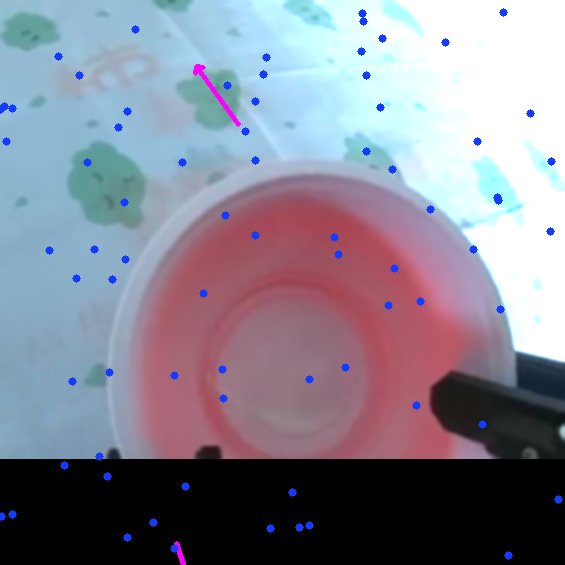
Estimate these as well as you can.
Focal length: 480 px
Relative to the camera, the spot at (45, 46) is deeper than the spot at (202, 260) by 7.7 inches.
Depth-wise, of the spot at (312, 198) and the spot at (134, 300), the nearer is the spot at (134, 300).
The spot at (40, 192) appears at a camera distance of 10.1 inches.
